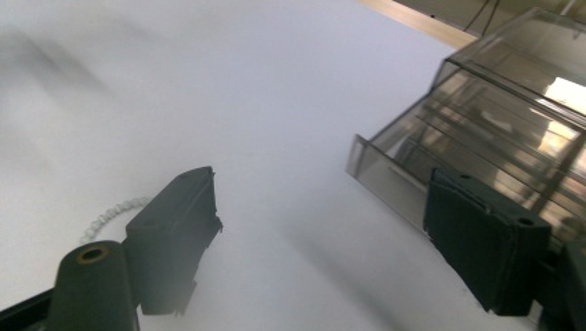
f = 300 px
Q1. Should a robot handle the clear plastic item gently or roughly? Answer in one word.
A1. Gently

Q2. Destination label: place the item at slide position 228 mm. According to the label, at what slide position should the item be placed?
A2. 228 mm

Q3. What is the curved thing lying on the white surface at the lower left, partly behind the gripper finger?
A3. A pale beaded strand

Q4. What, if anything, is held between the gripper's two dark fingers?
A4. Nothing is held between the gripper's fingers.

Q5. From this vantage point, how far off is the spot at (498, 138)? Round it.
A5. Maybe 17 cm.

